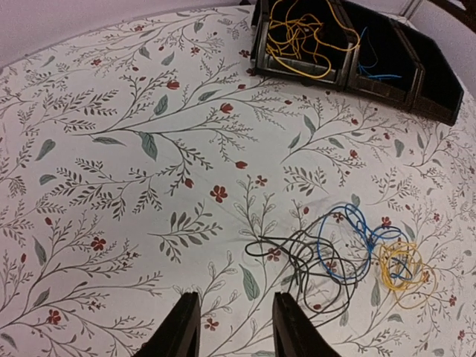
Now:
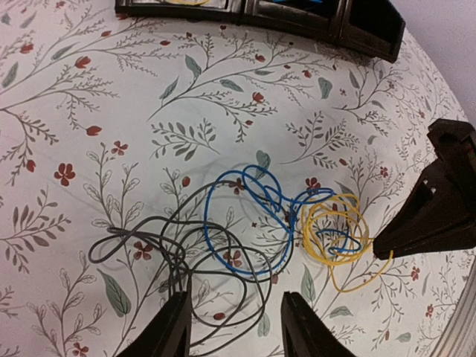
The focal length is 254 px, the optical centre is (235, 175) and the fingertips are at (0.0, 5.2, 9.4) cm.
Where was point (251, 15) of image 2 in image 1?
[351, 88]
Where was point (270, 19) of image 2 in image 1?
[363, 91]
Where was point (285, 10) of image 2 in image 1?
[375, 84]
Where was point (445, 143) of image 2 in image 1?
out of view
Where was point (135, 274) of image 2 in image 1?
[266, 270]
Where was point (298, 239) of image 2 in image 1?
[373, 259]
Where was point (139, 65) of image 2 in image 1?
[271, 118]
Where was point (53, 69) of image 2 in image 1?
[202, 109]
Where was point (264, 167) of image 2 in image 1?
[356, 206]
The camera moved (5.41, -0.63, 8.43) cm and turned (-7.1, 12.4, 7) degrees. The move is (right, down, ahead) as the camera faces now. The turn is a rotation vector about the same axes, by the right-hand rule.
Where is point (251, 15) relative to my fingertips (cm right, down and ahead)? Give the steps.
Same point in image 1: (351, 88)
Lens distortion: too large to triangulate
Depth ≈ 21.7 cm
Right of the camera ≈ 1.6 cm
Down from the camera ≈ -15.7 cm
Offset = (right, down, depth) − fingertips = (1.6, -15.7, 21.7) − (0.0, 5.2, 9.4) = (1.6, -20.9, 12.3) cm
Between the fingers? no
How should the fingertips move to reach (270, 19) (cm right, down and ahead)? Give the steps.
Same point in image 1: (363, 91)
Lens distortion: too large to triangulate
Depth ≈ 22.4 cm
Right of the camera ≈ 3.5 cm
Down from the camera ≈ -15.8 cm
Offset = (right, down, depth) − fingertips = (3.5, -15.8, 22.4) − (0.0, 5.2, 9.4) = (3.5, -21.0, 13.0) cm
Between the fingers? no
